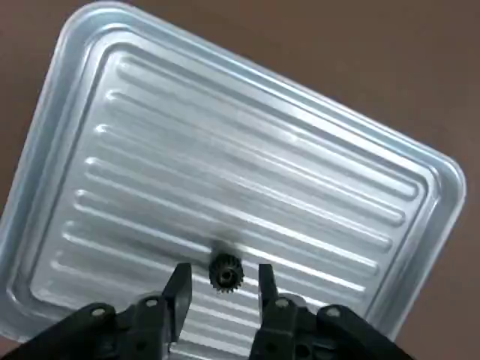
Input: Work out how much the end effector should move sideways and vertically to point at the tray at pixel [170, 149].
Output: 0.033 meters left, 0.068 meters up.
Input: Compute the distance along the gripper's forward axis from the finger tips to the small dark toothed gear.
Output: 0.021 meters.
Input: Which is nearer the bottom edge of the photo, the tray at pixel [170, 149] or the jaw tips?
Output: The jaw tips.
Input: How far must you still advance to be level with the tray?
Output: 0.021 meters.
